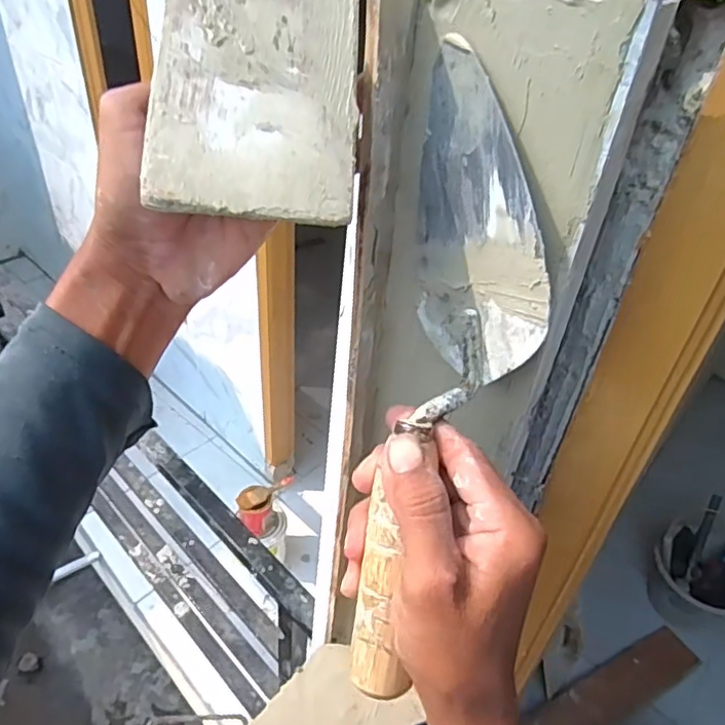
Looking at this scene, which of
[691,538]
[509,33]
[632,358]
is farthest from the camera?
[691,538]

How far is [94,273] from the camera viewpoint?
0.269 metres

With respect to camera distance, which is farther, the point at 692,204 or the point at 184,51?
the point at 692,204

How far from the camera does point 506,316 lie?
287 millimetres

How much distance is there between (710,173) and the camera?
273 mm

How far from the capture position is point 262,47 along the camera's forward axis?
0.835ft

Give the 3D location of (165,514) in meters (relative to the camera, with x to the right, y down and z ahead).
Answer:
(-0.442, 0.342, 1.332)

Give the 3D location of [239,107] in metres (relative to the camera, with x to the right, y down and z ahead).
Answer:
(-0.051, -0.106, 0.247)

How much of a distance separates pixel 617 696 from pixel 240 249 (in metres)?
1.644

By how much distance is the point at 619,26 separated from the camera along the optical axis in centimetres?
22.3

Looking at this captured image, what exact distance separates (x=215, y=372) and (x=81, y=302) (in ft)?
6.570

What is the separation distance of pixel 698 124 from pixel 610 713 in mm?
1584

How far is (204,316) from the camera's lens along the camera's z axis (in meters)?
2.015

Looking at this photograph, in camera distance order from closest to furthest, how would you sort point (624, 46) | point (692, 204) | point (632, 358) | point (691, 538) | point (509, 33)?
point (624, 46) < point (509, 33) < point (692, 204) < point (632, 358) < point (691, 538)

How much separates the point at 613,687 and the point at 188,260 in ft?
5.515

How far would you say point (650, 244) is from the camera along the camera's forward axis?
0.996 ft

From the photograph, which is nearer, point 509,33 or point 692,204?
point 509,33

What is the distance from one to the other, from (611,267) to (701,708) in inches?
70.38

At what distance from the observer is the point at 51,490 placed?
268 mm

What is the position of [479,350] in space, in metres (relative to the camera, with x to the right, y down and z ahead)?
(0.060, -0.006, 0.303)

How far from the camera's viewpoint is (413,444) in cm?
27.5

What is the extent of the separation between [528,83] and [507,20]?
2.7cm

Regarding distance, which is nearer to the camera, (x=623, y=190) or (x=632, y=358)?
(x=623, y=190)
